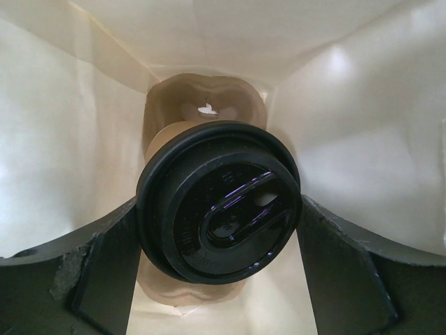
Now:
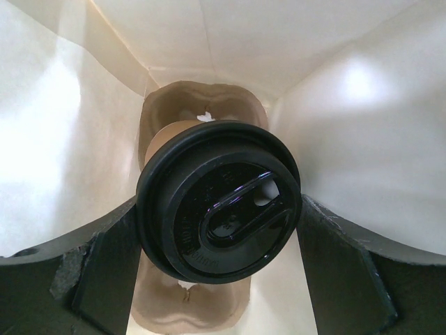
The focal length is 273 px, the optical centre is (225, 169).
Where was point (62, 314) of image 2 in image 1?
on the gripper
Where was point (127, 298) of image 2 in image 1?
on the gripper
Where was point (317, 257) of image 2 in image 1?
on the gripper
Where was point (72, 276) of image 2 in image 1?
on the gripper
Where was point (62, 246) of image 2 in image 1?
on the gripper
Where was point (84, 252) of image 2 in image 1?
on the gripper
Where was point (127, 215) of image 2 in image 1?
on the gripper
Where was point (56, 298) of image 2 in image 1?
on the gripper
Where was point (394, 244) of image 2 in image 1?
on the gripper
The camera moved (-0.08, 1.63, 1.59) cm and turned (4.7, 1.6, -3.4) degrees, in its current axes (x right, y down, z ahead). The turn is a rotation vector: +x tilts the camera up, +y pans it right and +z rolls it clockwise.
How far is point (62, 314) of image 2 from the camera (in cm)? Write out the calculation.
Match in image 1: it moves with the camera, so can't triangulate
Depth ≈ 7.1 cm
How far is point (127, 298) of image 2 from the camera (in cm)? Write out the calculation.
Match in image 1: it moves with the camera, so can't triangulate
Depth ≈ 11.6 cm
